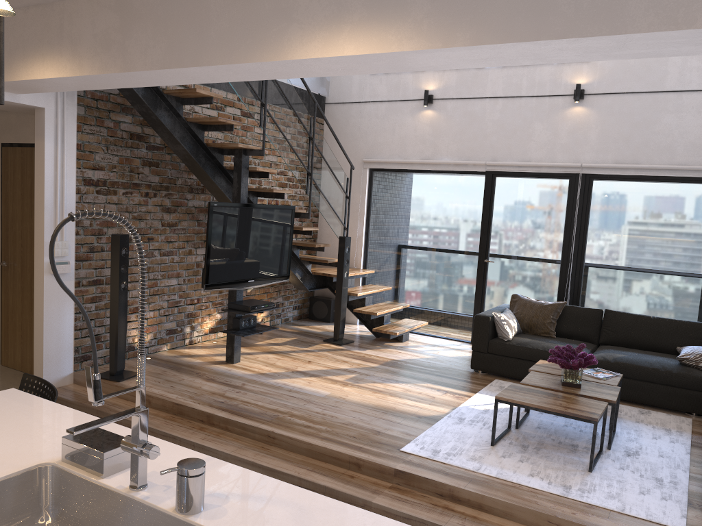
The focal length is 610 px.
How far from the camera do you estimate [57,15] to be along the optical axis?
12.0 feet

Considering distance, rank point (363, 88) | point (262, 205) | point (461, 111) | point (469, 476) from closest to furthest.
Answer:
point (469, 476) < point (262, 205) < point (461, 111) < point (363, 88)

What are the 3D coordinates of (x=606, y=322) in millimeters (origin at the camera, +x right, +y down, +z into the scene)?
(2518, 499, 5993)

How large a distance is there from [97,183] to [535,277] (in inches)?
183

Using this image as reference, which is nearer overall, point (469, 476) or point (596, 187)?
point (469, 476)

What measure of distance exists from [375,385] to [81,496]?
3650 mm

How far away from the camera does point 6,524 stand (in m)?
1.80

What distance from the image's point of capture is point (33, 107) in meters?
4.74

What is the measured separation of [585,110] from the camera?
6.43 m

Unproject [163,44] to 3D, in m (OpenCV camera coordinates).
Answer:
(-1.00, -1.22, 3.23)

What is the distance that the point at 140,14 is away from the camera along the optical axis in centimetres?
331

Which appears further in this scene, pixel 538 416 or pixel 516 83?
pixel 516 83

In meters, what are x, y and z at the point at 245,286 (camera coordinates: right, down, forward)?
(-0.96, 0.13, 5.56)

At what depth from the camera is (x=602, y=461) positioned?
13.0ft

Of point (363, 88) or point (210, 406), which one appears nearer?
point (210, 406)

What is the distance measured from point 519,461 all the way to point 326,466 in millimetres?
1236

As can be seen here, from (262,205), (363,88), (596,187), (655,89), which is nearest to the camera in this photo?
(262,205)

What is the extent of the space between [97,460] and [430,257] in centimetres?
596

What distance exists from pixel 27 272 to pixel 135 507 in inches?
180

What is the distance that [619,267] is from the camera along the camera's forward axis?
253 inches

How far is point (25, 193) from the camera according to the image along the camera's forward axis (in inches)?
218

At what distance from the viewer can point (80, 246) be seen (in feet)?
16.7

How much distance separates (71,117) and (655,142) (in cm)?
545
